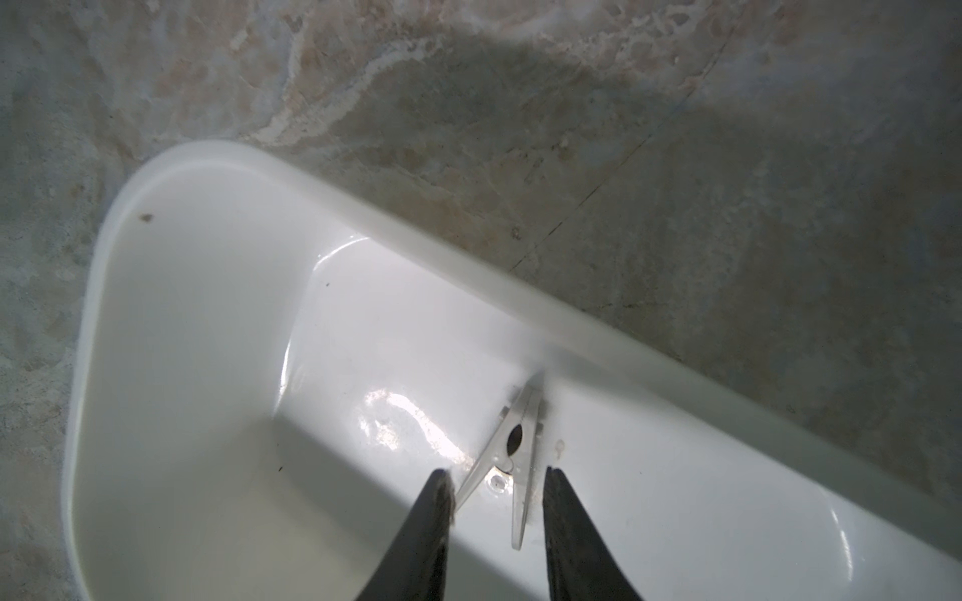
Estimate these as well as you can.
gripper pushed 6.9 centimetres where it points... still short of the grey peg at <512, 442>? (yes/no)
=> No.
